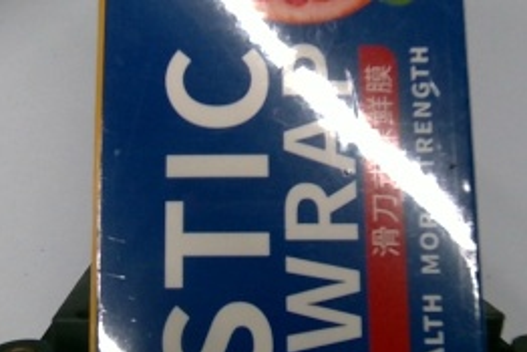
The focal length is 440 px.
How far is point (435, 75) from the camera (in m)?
0.070
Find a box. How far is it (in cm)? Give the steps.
Pixel: (290, 330)
Opposite edges: (97, 241), (475, 241)
Size in pixels = 475 - 97 = 378 px
Physical size ~ 5.9 cm
Depth = focal length * physical size / size in pixels = 440 * 5.9 / 378 = 6.9 cm
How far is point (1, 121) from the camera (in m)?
0.228
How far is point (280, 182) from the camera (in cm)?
7.0
